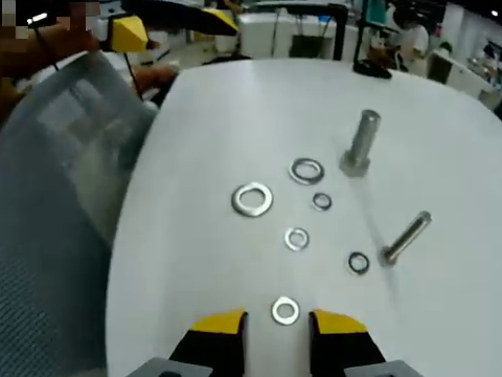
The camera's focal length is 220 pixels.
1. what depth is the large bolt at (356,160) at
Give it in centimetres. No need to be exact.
Roughly 20 centimetres.
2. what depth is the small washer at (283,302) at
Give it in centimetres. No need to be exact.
Roughly 14 centimetres.
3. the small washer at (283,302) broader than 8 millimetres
Yes.
